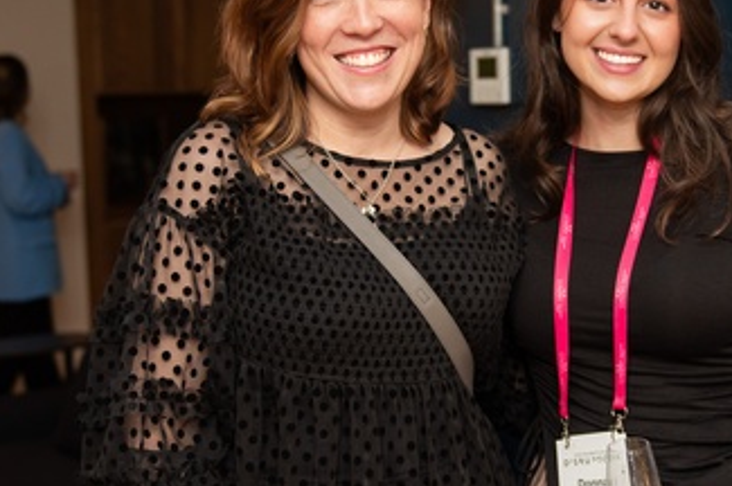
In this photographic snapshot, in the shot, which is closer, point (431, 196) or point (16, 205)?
point (431, 196)

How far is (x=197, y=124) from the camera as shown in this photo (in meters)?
1.52

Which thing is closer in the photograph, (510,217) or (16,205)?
(510,217)

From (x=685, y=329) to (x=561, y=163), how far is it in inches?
13.2

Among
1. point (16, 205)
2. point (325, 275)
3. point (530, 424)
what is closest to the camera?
point (325, 275)

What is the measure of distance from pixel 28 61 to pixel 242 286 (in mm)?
5698

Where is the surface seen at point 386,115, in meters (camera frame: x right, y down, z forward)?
(0.03, -0.16, 1.59)

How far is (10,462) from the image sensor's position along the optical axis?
4085 mm

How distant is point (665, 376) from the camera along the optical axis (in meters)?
1.62

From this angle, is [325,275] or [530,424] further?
[530,424]

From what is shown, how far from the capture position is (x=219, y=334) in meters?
1.45

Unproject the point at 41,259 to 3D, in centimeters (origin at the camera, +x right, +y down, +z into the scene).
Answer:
(-148, 8, 587)

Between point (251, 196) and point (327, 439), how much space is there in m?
0.30

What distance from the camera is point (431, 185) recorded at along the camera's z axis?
1.58 metres

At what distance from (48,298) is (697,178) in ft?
15.7

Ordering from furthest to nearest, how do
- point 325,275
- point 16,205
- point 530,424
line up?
point 16,205, point 530,424, point 325,275

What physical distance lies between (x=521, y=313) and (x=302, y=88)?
0.43 metres

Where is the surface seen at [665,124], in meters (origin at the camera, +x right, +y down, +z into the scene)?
(0.42, -0.16, 1.71)

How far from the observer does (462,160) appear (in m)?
1.65

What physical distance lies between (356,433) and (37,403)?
3347mm

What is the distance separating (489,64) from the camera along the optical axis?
10.5ft

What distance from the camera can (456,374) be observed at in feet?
5.05

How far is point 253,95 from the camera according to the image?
1.55m
